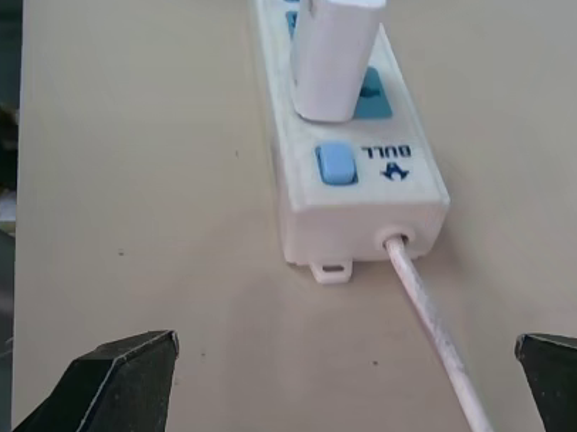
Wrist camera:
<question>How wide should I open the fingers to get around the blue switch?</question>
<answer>About 0.5 inches.</answer>
